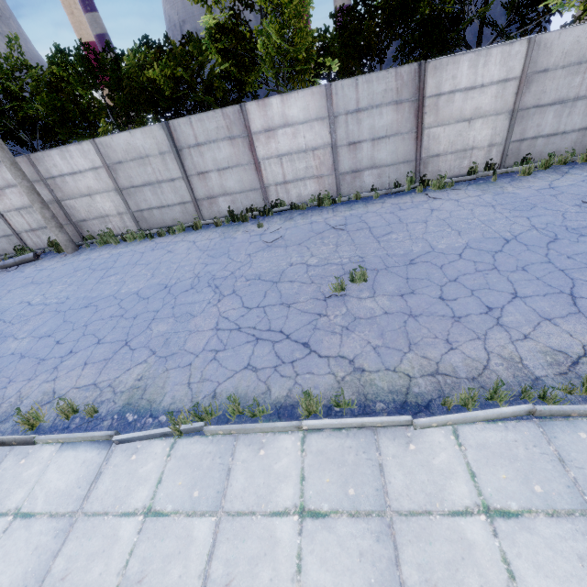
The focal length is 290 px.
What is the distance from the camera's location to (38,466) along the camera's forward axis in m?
4.60

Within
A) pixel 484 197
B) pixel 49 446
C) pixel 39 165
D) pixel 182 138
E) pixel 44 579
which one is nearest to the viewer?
pixel 44 579

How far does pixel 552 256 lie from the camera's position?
246 inches

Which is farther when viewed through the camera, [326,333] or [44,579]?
[326,333]

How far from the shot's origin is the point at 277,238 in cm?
952

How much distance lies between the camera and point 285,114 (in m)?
10.1

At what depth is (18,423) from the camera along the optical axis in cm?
539

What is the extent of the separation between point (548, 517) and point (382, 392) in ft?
6.85

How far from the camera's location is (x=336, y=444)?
13.1 feet

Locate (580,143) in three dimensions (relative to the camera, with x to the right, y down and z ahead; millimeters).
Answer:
(9766, -5109, 10000)

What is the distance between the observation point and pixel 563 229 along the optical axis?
22.8 feet

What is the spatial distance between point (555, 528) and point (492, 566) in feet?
2.51

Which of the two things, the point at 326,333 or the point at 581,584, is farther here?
the point at 326,333

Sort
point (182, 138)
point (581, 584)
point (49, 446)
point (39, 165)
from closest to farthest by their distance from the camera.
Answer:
point (581, 584) < point (49, 446) < point (182, 138) < point (39, 165)

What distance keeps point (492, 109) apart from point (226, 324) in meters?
10.7

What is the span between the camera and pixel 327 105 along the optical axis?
985cm

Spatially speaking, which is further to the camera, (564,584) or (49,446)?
(49,446)

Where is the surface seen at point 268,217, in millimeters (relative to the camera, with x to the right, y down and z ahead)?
(-976, -2929, 11359)

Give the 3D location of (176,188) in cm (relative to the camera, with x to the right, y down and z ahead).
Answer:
(-467, -419, 1171)

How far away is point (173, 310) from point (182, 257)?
3.10m

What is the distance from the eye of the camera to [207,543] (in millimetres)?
3359

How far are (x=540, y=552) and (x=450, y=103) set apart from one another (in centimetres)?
1116

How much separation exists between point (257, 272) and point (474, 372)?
5.54m
